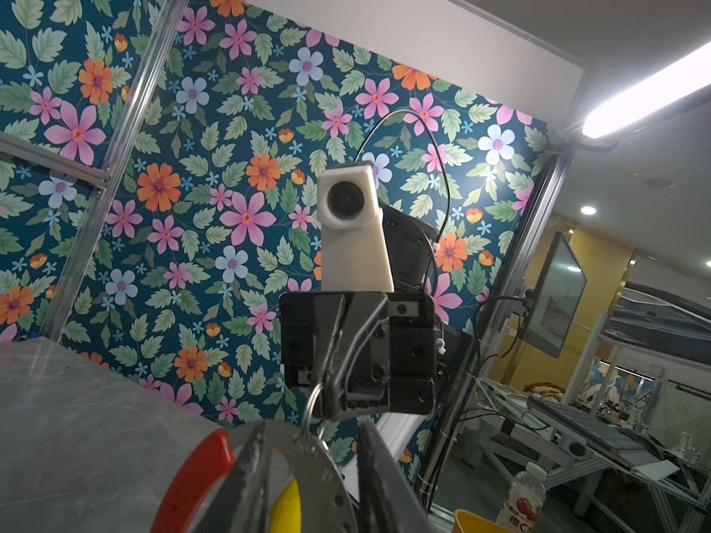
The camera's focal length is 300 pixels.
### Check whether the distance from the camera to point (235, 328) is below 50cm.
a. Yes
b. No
b. No

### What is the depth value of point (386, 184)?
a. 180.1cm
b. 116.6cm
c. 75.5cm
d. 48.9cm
c. 75.5cm

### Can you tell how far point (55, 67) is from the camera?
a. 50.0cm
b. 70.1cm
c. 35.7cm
a. 50.0cm

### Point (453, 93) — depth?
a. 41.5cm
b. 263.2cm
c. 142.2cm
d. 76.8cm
d. 76.8cm

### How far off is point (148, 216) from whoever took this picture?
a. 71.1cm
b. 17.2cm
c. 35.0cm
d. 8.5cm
a. 71.1cm

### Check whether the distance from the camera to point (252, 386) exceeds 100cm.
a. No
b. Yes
a. No

